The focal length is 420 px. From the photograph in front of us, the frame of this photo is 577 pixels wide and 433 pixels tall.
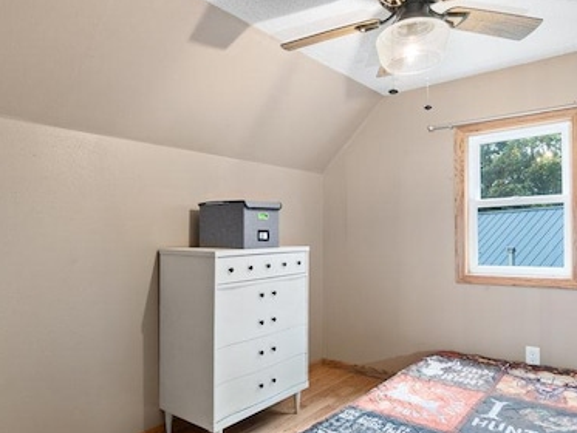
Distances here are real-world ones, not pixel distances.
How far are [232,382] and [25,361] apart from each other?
3.24 ft

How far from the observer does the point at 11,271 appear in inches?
70.5

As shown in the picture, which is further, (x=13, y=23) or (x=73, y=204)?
(x=73, y=204)

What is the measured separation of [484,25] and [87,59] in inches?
66.3

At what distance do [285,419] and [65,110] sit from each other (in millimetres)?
2106

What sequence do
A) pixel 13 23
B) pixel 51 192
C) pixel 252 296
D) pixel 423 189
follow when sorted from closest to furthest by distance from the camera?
pixel 13 23
pixel 51 192
pixel 252 296
pixel 423 189

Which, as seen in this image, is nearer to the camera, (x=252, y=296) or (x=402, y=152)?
(x=252, y=296)

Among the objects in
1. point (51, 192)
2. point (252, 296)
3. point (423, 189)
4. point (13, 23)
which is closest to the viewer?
point (13, 23)

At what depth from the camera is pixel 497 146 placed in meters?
3.04

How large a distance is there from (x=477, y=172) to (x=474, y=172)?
1.1 inches

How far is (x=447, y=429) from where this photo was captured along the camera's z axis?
1912mm

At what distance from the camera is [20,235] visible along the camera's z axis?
1.82 m

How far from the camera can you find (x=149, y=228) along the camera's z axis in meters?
2.35

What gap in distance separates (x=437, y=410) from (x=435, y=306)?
1.10 metres

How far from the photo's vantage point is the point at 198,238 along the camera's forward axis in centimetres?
267

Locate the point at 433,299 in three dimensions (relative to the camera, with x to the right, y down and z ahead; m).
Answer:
(1.02, 0.59, 3.12)

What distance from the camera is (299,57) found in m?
2.57

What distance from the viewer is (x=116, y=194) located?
7.20 ft

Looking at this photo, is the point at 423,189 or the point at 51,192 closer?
the point at 51,192

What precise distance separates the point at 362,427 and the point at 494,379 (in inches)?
40.8

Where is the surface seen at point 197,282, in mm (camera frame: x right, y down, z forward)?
(-480, 341, 2157)

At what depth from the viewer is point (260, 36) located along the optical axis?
7.45ft

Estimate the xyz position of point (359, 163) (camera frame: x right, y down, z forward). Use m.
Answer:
(0.56, -0.43, 3.50)
